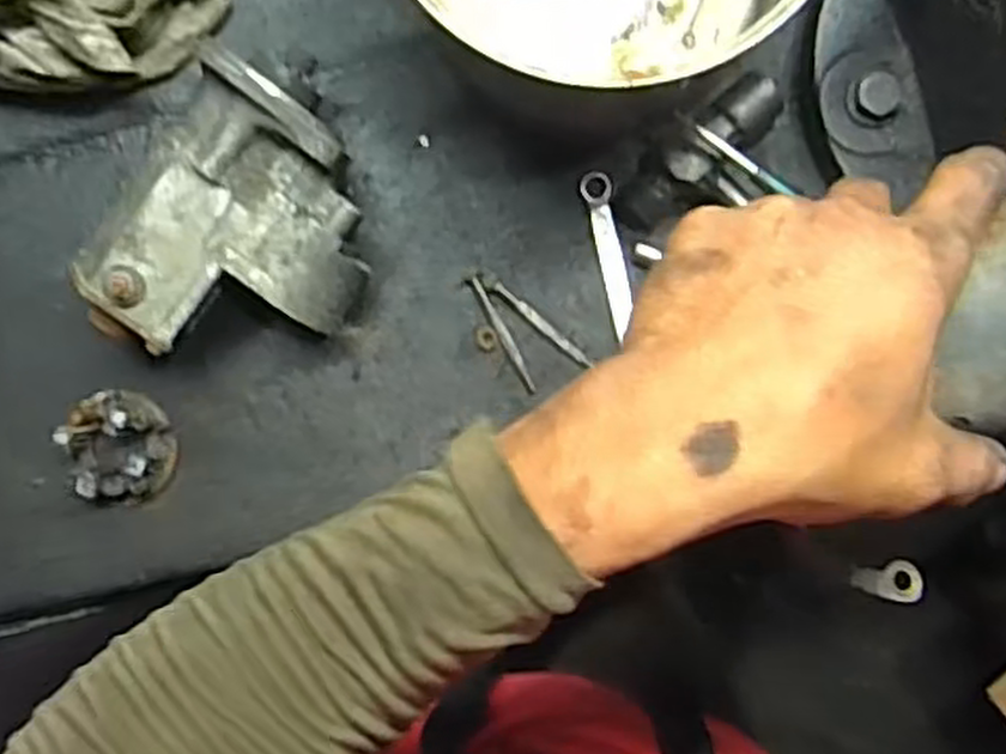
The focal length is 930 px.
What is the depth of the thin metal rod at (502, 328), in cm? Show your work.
Endpoints: (468, 273), (535, 394)
Real size ≈ 8.5 cm
Size in pixels = √((535 − 468)² + (394 − 273)²) = 138 px
Depth = focal length × real size / size in pixels = 930 × 8.5 / 138 = 57.3 cm
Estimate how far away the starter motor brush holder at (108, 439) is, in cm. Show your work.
Endpoints: (51, 439), (177, 439)
Real size ≈ 7.8 cm
Size in pixels = 177 − 51 = 126 px
Depth = focal length × real size / size in pixels = 930 × 7.8 / 126 = 57.6 cm
